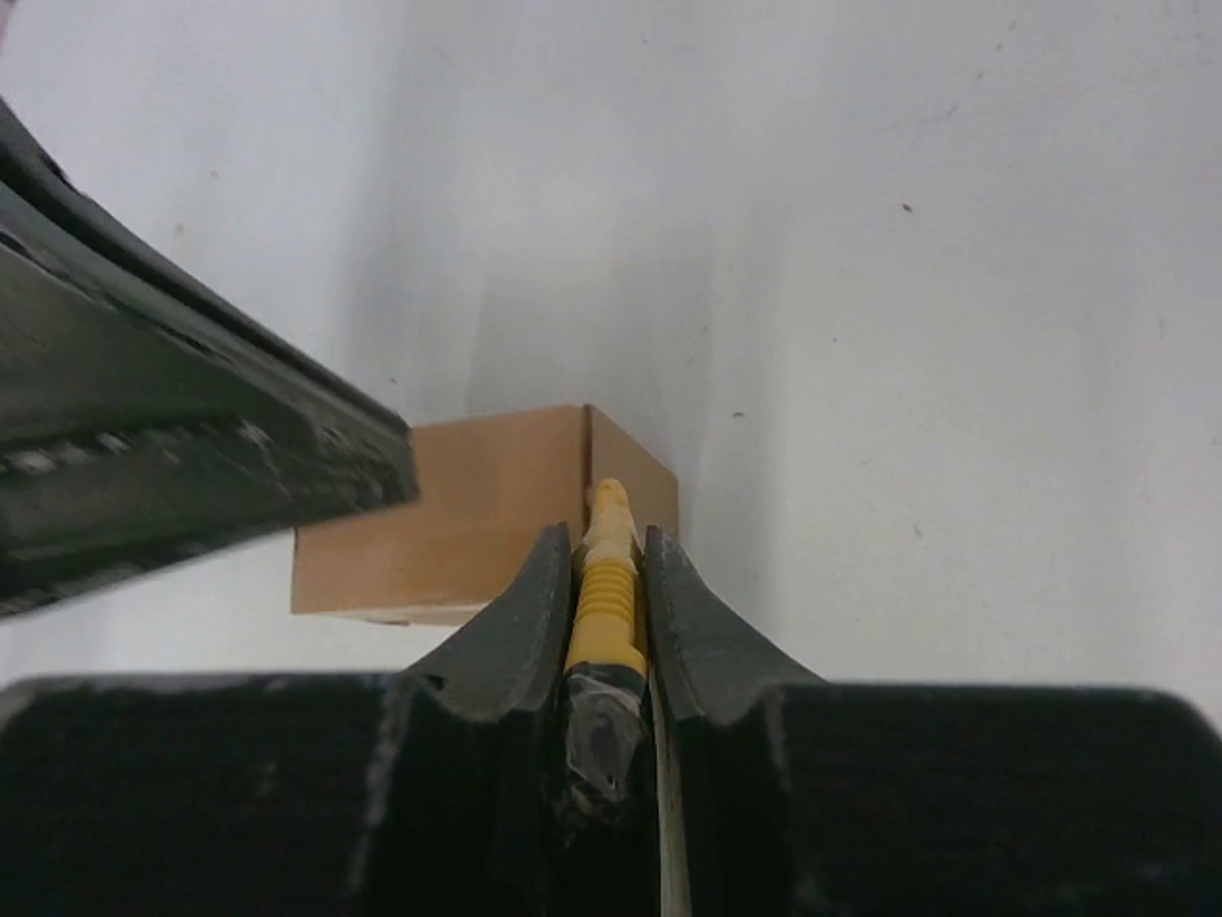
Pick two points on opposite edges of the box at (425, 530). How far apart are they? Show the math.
Actual size ≈ 12.9 cm
Edge pixels: (292, 586), (636, 443)
Size in the image = √((636 - 292)² + (586 - 443)²) = 373 px
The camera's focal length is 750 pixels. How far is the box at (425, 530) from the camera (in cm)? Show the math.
Depth = focal length · actual size / size in the image = 750 · 12.9 / 373 = 25.9 cm
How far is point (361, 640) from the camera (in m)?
0.359
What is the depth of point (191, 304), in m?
0.140
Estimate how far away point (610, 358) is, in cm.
35.1
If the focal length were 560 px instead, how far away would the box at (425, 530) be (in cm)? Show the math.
Depth = focal length · actual size / size in the image = 560 · 12.9 / 373 = 19.4 cm
